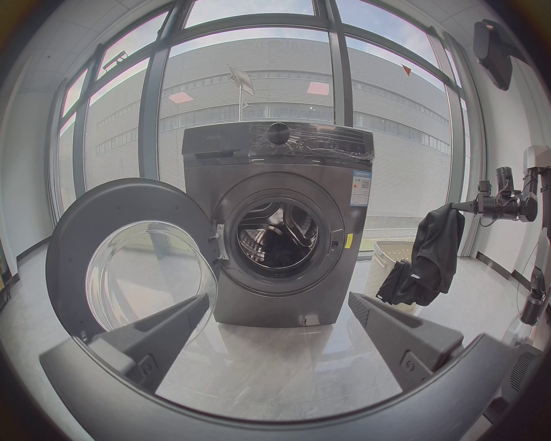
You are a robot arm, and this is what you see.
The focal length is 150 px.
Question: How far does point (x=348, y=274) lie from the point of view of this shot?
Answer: 0.521m

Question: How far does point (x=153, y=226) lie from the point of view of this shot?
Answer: 0.262m

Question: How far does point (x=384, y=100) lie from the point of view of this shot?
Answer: 0.815m

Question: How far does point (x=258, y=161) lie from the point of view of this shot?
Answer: 0.400m

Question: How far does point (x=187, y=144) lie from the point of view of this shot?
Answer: 0.378m

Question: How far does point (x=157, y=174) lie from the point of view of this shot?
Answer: 1.030m

